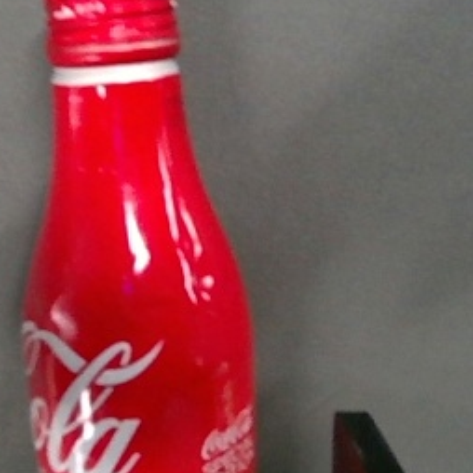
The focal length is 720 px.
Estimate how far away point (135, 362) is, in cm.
14.0
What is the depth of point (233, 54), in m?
0.18
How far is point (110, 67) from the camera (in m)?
0.14
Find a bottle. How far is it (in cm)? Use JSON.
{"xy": [136, 313], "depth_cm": 14.0}
